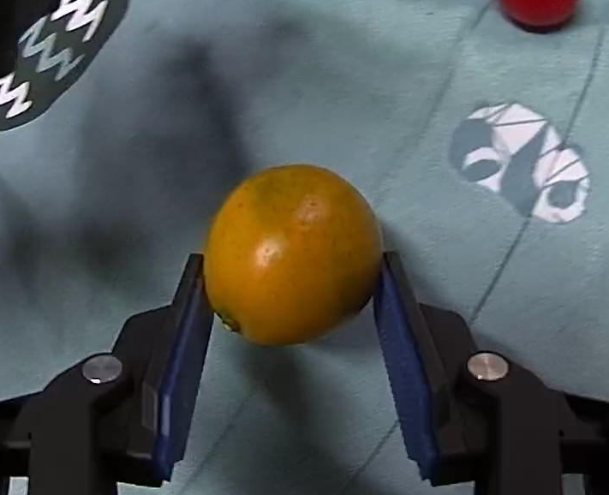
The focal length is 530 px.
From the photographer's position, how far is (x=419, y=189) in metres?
0.154

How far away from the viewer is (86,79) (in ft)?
0.665

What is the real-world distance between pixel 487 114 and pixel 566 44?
0.038m

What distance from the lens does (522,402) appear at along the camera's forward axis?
0.072 m

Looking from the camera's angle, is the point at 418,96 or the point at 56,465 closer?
the point at 56,465

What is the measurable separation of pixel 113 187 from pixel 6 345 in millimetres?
77

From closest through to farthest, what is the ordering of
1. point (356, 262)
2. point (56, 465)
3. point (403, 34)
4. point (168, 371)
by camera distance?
point (56, 465), point (168, 371), point (356, 262), point (403, 34)

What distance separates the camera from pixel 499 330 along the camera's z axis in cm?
13.8

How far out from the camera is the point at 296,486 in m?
0.140

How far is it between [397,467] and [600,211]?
92 millimetres

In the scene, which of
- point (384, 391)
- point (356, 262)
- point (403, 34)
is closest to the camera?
point (356, 262)

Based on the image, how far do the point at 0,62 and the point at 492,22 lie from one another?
153 millimetres

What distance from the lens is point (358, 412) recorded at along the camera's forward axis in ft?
0.465

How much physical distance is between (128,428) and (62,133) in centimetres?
16.3

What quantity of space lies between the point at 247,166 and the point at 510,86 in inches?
3.54

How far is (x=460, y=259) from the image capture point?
14.6 centimetres

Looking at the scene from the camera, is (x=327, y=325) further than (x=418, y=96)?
No

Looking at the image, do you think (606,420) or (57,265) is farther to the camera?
(57,265)

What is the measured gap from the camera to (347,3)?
0.584 ft

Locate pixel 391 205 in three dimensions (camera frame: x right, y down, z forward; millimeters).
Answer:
(26, -12, 155)

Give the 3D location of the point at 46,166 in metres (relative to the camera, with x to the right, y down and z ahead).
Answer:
(-0.106, -0.029, 0.196)

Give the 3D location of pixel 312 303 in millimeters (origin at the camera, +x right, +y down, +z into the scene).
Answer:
(2, 11, 103)

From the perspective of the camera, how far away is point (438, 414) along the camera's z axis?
0.075 m
